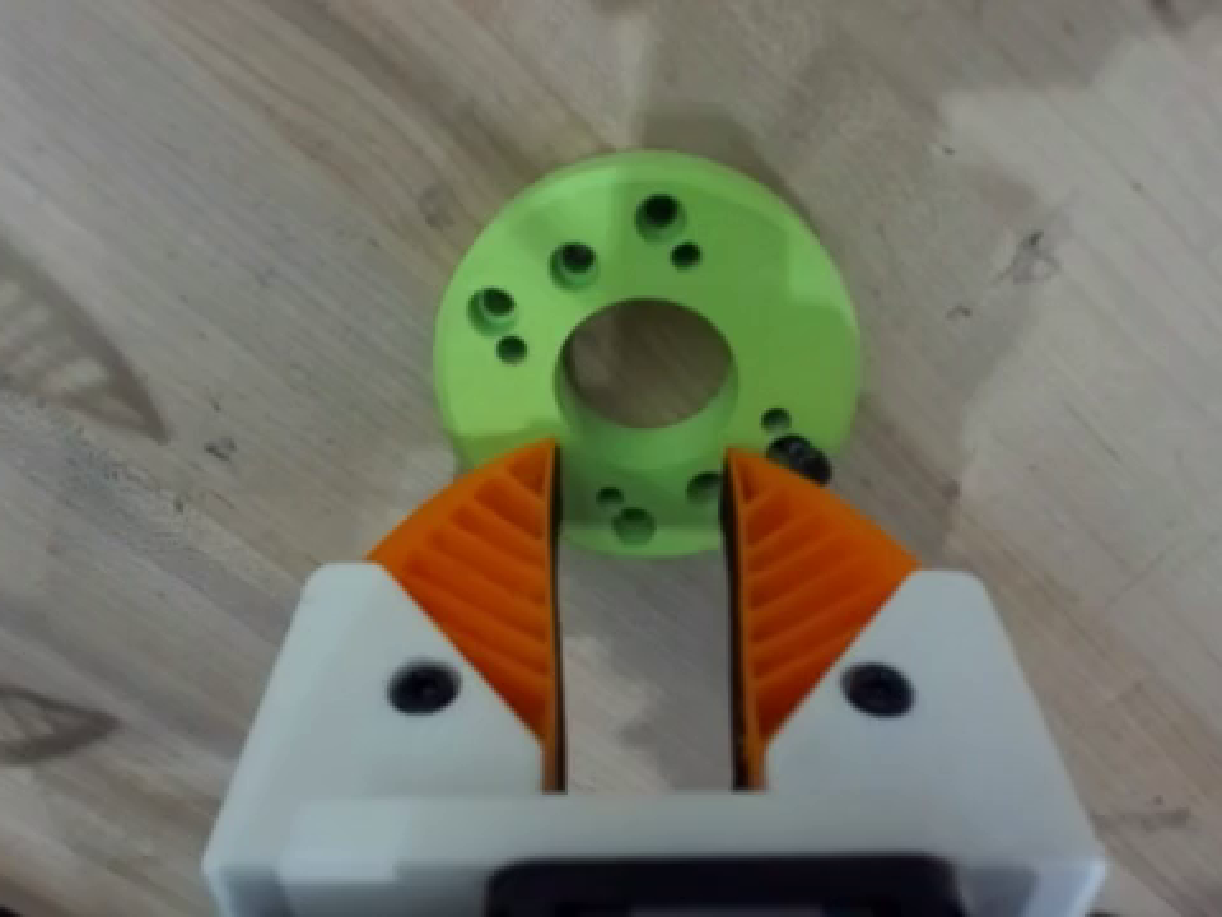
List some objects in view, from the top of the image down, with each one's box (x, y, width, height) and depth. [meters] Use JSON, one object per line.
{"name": "green plastic disc", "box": [435, 150, 425, 405], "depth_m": 0.175}
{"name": "black screw", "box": [766, 433, 66, 51], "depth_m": 0.173}
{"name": "black screw", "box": [843, 662, 71, 56], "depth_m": 0.111}
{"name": "black screw", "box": [387, 662, 71, 54], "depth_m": 0.114}

